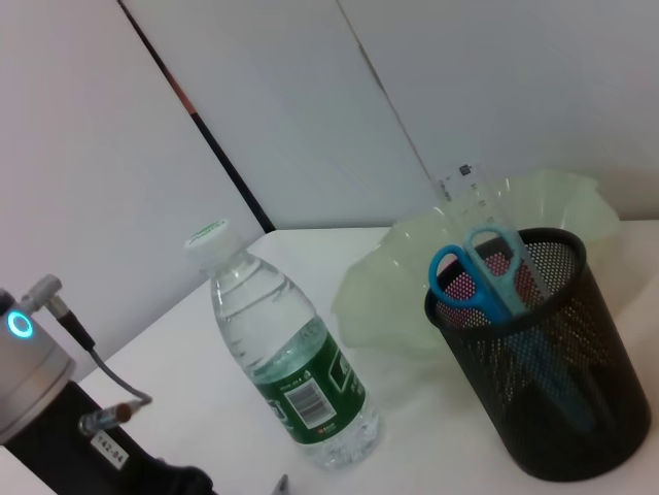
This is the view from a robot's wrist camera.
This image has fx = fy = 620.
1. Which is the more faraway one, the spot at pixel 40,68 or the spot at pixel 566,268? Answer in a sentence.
Measured from the camera, the farther of the spot at pixel 40,68 and the spot at pixel 566,268 is the spot at pixel 40,68.
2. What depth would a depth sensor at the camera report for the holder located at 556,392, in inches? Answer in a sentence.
The estimated depth of the holder located at 556,392 from the camera is 11.7 inches.
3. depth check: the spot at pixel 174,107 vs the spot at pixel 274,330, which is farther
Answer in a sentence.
Between the spot at pixel 174,107 and the spot at pixel 274,330, the greater distance from the camera belongs to the spot at pixel 174,107.
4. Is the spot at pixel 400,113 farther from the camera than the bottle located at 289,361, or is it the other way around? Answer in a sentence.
Of the two, the spot at pixel 400,113 and the bottle located at 289,361, the farther is the spot at pixel 400,113.
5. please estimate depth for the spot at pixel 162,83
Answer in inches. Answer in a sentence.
The spot at pixel 162,83 has a depth from the camera of 35.1 inches.
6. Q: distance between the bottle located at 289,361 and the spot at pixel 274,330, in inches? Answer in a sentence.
Taking depth into account, the bottle located at 289,361 and the spot at pixel 274,330 are 0.8 inches apart.
